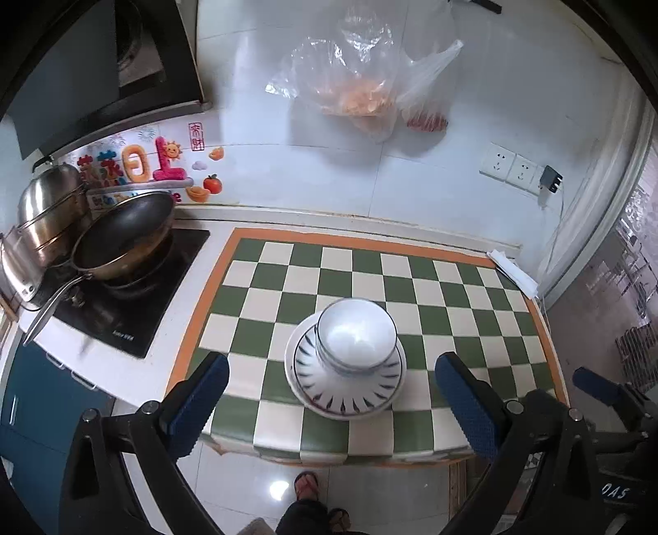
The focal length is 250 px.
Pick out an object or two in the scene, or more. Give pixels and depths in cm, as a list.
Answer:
- wok (123, 239): 49.3 cm
- folded white cloth (514, 272): 60.9 cm
- black hob (123, 309): 43.3 cm

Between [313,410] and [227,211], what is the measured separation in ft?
1.845

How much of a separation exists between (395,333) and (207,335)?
340 mm

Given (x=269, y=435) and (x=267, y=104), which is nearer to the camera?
(x=269, y=435)

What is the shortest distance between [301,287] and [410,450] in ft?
1.258

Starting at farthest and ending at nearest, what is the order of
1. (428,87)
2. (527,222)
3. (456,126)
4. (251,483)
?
(251,483)
(527,222)
(456,126)
(428,87)

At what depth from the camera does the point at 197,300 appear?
483mm

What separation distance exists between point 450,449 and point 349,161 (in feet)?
2.052

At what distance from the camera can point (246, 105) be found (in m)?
0.440

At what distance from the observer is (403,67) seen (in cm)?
29.1

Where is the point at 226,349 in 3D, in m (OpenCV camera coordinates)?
(-0.190, 0.125, 0.421)

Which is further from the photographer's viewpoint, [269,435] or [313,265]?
[313,265]

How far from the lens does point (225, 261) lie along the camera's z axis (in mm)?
566

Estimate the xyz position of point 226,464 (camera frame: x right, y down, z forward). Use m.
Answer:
(-0.448, 0.794, 0.809)

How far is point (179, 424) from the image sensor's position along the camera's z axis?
6.5 centimetres

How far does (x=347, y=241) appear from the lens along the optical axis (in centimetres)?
64.5

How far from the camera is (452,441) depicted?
33.3 cm

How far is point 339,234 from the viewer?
663 mm
